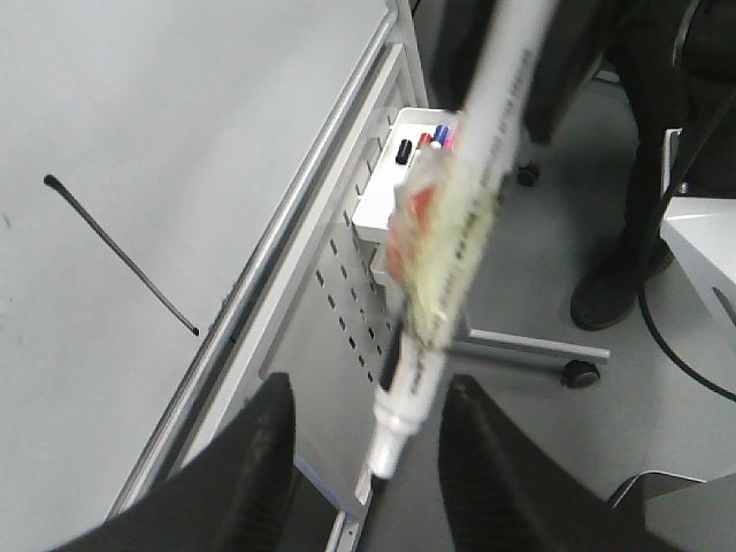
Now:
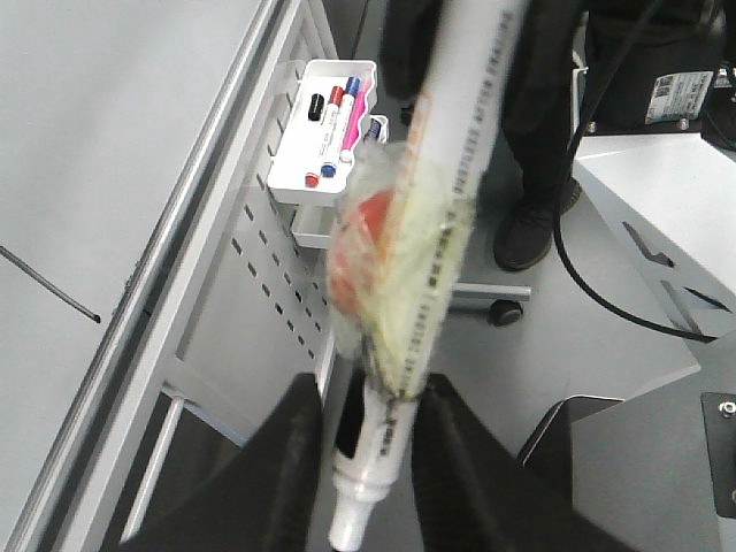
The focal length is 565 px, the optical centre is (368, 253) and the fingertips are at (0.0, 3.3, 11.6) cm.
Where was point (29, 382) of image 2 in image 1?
[133, 382]
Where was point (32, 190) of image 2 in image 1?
[154, 205]
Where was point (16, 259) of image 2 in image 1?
[133, 265]
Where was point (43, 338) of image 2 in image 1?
[149, 343]
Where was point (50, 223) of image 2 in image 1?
[166, 236]
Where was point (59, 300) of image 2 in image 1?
[165, 309]
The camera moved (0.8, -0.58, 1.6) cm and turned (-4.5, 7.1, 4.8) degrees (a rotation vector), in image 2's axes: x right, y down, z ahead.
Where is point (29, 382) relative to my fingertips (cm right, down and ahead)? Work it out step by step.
Same point in image 1: (133, 382)
Lens distortion: small
Without the rotation = (133, 382) rotated by (4.5, -7.1, -4.8) degrees = (61, 365)
Shift in x = 61 - 29 = 32 px
Pixels from centre = 61 - 368 = -307 px
Depth = (focal length * move right - pixels from centre * move ahead) / shift = (565 * 0.8 - (-307) * 1.6) / 32 = (452 - (-491.2)) / 32 = 943.2 / 32 = 29.5 cm
Right of the camera ~ -17.5 cm
Down from the camera ~ 6.7 cm
From the fingertips = (right, down, depth) - fingertips = (-17.5, 6.7, 29.5) - (0.0, 3.3, 11.6) = (-17.5, 3.4, 17.9) cm
Would the fingertips close on that exact spot? no
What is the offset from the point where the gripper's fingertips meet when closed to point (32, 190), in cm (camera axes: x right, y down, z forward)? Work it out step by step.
Same point in image 1: (154, 205)
Lens distortion: small, but there's too little parallax to triangulate reliably
Estimated depth ~ 30.2 cm
Right of the camera ~ -17.7 cm
Down from the camera ~ -3.3 cm
From the fingertips = (right, down, depth) - fingertips = (-17.7, -3.3, 30.2) - (0.0, 3.3, 11.6) = (-17.7, -6.6, 18.6) cm
Would the fingertips close on that exact spot? no
